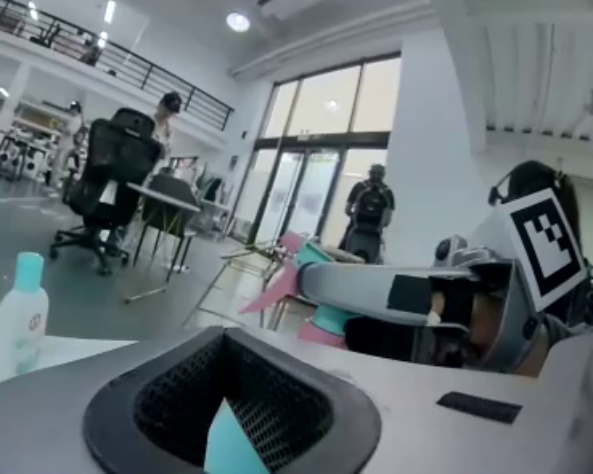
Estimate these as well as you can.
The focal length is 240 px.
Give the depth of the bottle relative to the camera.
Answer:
Approximately 0.4 feet
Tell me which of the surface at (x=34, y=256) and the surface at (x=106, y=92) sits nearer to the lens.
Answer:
The surface at (x=34, y=256)
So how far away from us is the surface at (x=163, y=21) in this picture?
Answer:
Approximately 13.1 feet
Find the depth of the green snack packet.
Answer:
I don't see a green snack packet.
